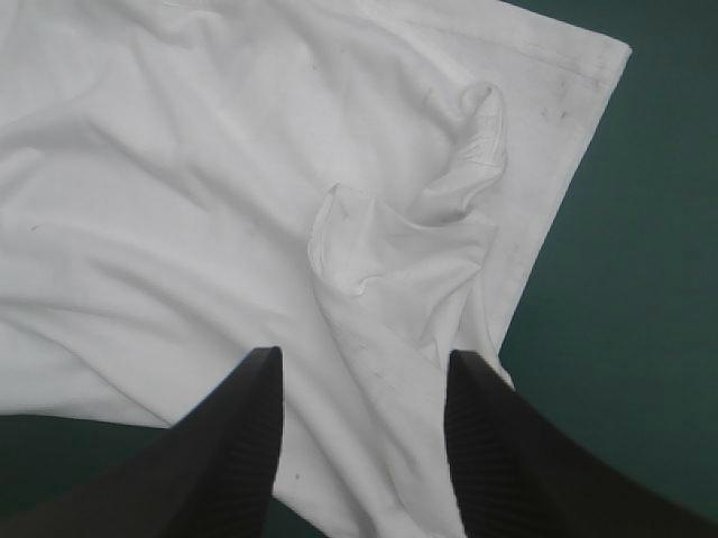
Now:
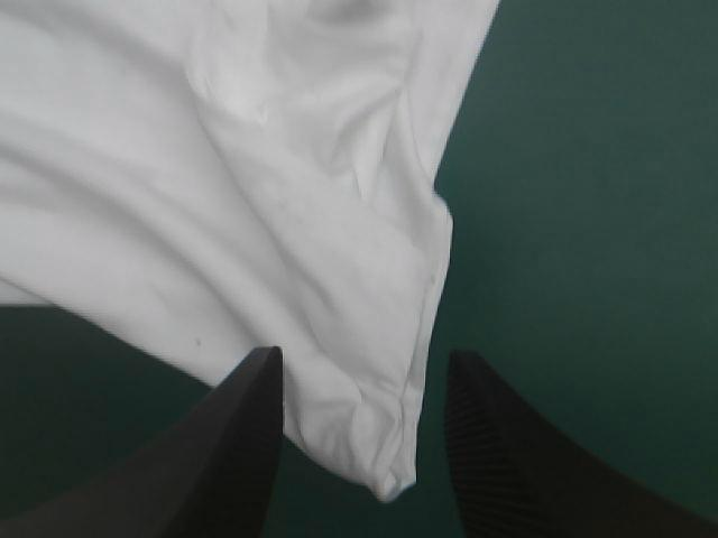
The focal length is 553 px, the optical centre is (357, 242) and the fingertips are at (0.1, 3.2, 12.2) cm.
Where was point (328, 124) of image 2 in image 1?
[417, 304]
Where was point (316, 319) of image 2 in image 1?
[399, 478]
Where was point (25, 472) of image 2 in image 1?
out of view
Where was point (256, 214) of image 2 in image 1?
[357, 381]
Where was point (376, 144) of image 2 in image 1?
[453, 318]
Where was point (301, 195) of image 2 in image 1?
[394, 367]
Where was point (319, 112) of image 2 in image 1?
[410, 292]
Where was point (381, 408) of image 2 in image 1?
out of view
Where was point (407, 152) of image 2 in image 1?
[478, 325]
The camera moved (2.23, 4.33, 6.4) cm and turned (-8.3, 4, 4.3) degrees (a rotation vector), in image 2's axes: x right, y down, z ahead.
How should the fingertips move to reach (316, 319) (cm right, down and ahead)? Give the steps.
Match in image 1: (399, 478)
Lens distortion: small
Corrected for the turn = (399, 478) rotated by (8.3, -4, -4.3) degrees = (373, 385)
Disparity in y = 385 - 319 = 66 px
Pixels from centre = 385 - 242 = 143 px
Depth = (focal length · move down - pixels from centre · move ahead) / disparity = (553 · 4.33 - 143 · 6.4) / 66 = (2394.49 - 915.2) / 66 = 1479.29 / 66 = 22.4 cm
Right of the camera = (x - centre x) · depth / focal length = (316 - 357) · 22.4 / 553 = -1.7 cm
Down from the camera = (y - centre y) · depth / focal length = (319 - 242) · 22.4 / 553 = 3.1 cm
Offset = (right, down, depth) - fingertips = (-1.7, 3.1, 22.4) - (0.1, 3.2, 12.2) = (-1.8, -0.1, 10.2) cm
Would closing now pinch that exact spot? no
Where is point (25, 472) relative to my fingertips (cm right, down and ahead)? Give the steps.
Match in image 1: out of view, so can't triangulate
Estimated depth ≈ 28.3 cm
Right of the camera ≈ -16.8 cm
Down from the camera ≈ 11.7 cm
Offset = (right, down, depth) - fingertips = (-16.8, 11.7, 28.3) - (0.1, 3.2, 12.2) = (-16.9, 8.5, 16.1) cm
Would closing now pinch that exact spot? no
